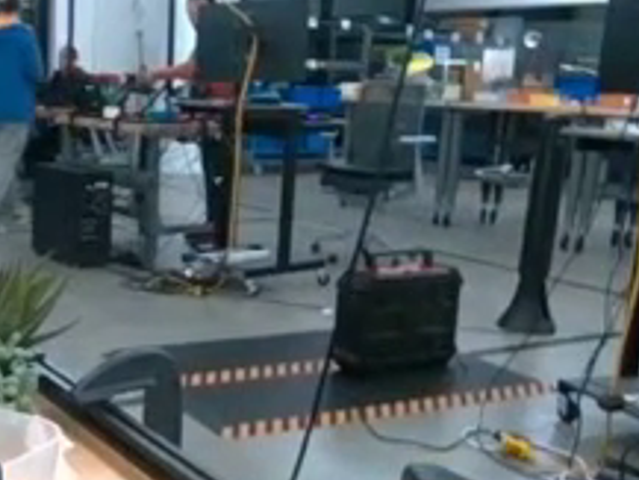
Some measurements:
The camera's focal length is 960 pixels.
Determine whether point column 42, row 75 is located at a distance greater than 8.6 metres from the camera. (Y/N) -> N
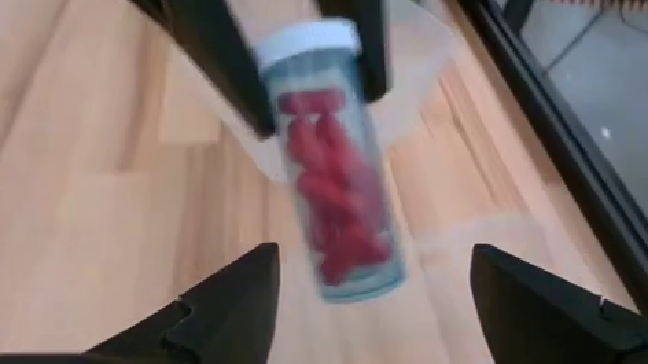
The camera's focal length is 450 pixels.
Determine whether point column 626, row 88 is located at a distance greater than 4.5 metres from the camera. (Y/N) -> N
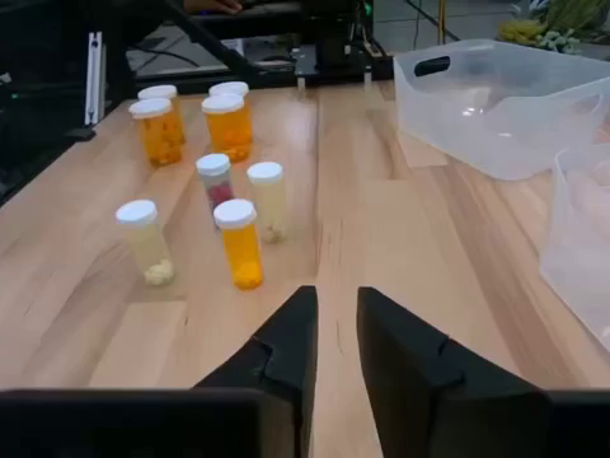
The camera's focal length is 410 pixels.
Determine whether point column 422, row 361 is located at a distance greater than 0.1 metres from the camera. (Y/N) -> N
